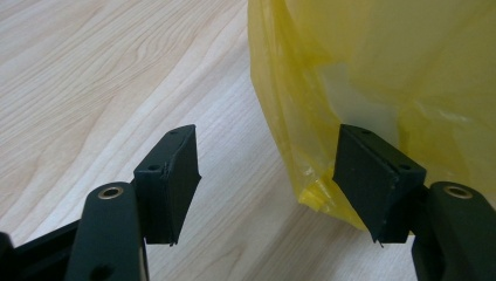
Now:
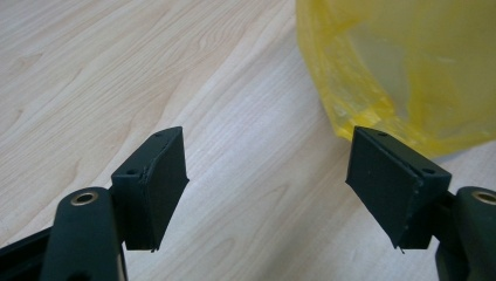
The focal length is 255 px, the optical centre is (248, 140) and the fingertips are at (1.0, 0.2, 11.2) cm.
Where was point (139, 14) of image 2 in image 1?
[63, 12]
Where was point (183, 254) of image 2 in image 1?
out of view
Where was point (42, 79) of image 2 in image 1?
out of view
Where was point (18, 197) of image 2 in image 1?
out of view
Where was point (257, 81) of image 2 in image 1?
[208, 102]
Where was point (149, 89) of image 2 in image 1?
[67, 112]
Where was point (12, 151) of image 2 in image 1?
out of view
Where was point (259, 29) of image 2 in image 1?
[211, 36]
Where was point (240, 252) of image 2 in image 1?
out of view
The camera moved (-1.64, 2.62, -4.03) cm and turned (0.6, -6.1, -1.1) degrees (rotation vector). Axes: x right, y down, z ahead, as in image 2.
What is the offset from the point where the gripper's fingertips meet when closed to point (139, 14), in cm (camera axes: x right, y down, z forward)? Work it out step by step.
Match in image 1: (63, 12)
Lens distortion: small
Without the rotation = (63, 12) rotated by (-0.6, 6.1, 1.1) degrees = (105, 21)
Parallax in x = 105 - 139 = -34 px
Pixels from centre = 105 - 248 = -143 px
Depth = (focal length * move right - pixels from centre * move ahead) / parallax = (255 * (-1.64) - (-143) * (-4.03)) / (-34) = (-418.2 - 576.29) / (-34) = -994.49 / (-34) = 29.2 cm
Right of the camera: about -12.5 cm
Down from the camera: about -14.6 cm
From the fingertips = (right, down, depth) - fingertips = (-12.5, -14.6, 29.2) - (1.0, 0.2, 11.2) = (-13.5, -14.8, 18.0) cm
Between the fingers? no
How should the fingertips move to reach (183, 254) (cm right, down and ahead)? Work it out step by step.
Match in image 1: out of view, so can't triangulate
Depth: about 15.8 cm
Right of the camera = (x - centre x) * depth / focal length = (183 - 248) * 15.8 / 255 = -4.0 cm
Down from the camera = (y - centre y) * depth / focal length = (254 - 140) * 15.8 / 255 = 7.1 cm
From the fingertips = (right, down, depth) - fingertips = (-4.0, 7.1, 15.8) - (1.0, 0.2, 11.2) = (-5.0, 6.9, 4.6) cm
Between the fingers? no
